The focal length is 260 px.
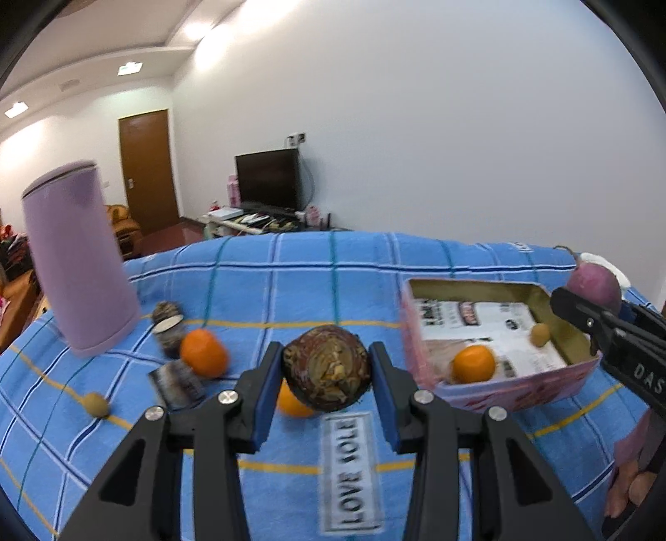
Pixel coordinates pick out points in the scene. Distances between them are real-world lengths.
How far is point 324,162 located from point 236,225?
0.83 meters

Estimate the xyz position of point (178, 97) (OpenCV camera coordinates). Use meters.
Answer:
(-2.294, -2.925, 2.644)

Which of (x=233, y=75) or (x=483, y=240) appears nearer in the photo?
(x=483, y=240)

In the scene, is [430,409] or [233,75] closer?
[430,409]

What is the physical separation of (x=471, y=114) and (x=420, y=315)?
1175 millimetres

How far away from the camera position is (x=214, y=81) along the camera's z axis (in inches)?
77.70

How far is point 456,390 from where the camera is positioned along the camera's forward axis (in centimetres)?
14.1

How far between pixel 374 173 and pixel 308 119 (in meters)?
0.65

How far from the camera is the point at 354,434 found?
16.1 centimetres

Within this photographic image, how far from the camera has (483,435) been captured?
0.06 m

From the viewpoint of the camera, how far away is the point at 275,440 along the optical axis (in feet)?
0.52

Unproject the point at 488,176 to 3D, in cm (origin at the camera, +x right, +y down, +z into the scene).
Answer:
(76.8, -51.2, 94.2)

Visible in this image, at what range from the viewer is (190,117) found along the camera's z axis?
8.424 feet

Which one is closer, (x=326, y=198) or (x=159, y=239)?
(x=326, y=198)

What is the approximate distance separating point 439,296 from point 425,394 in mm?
227

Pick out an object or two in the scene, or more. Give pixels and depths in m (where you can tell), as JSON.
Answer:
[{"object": "small tan fruit", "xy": [540, 334], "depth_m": 0.210}, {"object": "lilac cylindrical container", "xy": [77, 262]}, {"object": "bench", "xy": [291, 283], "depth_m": 0.310}, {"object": "pink tray", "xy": [520, 383], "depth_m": 0.137}]

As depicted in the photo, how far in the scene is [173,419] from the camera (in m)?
0.07

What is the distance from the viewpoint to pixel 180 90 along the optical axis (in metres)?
2.53
